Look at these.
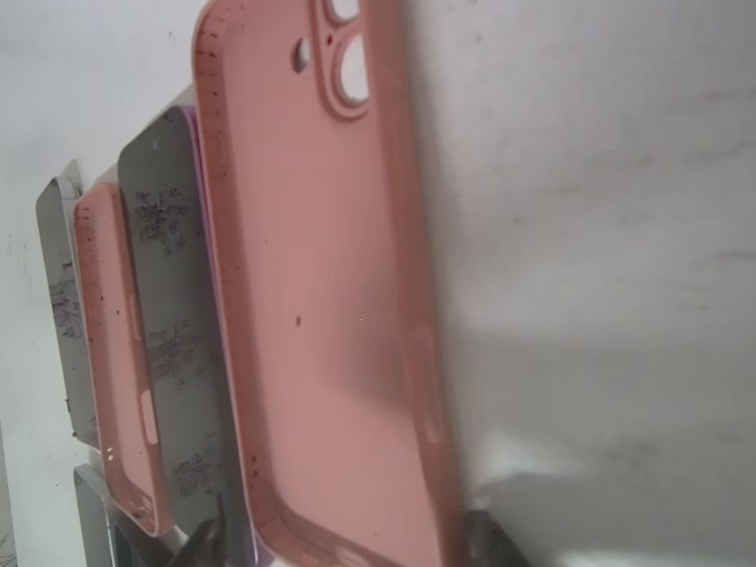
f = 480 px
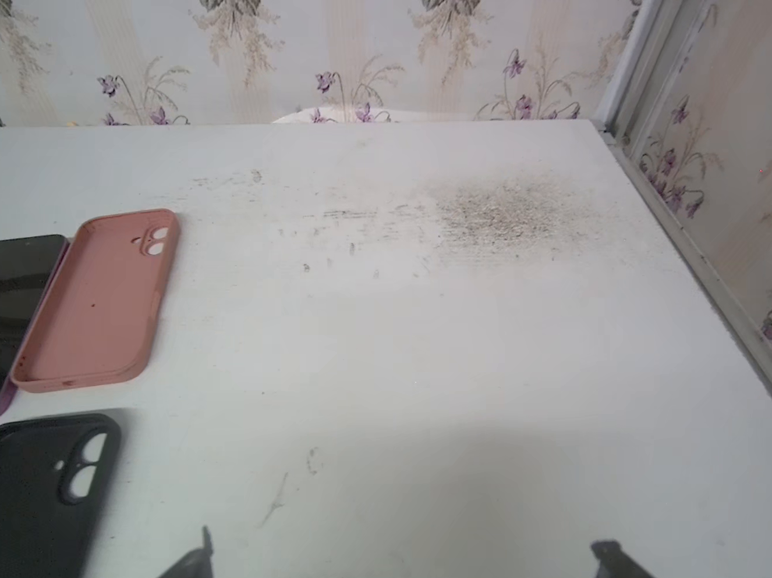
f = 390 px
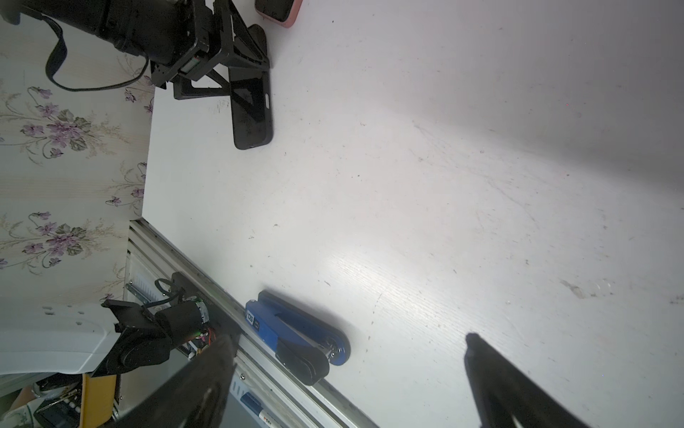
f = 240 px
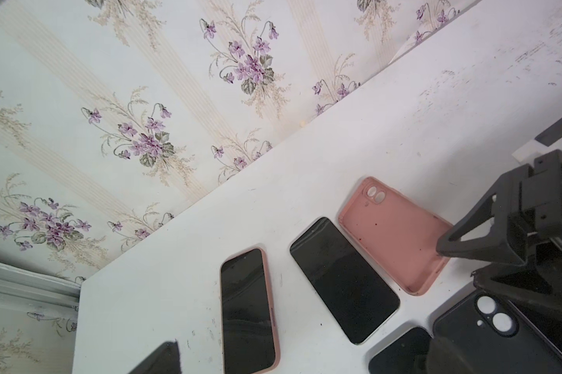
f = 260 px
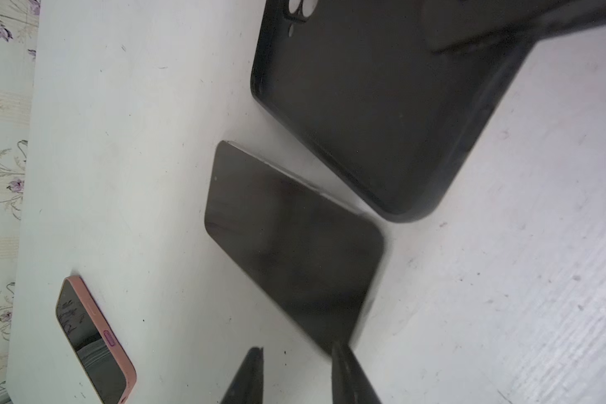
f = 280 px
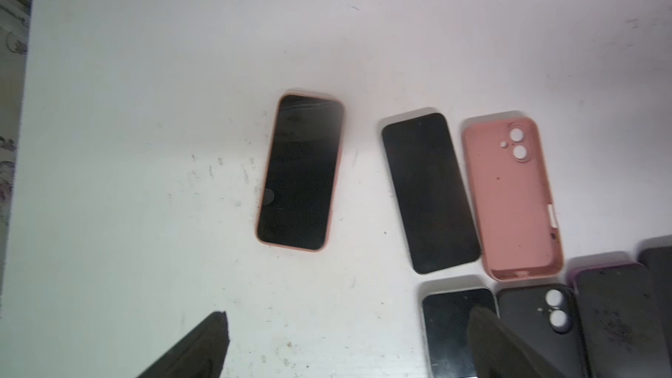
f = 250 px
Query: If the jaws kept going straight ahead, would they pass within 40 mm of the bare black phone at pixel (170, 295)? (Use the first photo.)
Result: No.
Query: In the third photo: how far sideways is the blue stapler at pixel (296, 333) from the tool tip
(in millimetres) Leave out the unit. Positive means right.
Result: -61
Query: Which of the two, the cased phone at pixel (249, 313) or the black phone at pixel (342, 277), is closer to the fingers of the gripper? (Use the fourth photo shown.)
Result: black phone
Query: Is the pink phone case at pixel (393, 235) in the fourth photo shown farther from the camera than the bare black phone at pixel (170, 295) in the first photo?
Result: Yes.
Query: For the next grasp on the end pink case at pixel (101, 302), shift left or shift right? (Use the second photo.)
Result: left
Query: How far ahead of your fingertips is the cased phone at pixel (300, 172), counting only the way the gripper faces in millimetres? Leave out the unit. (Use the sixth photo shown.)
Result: 172
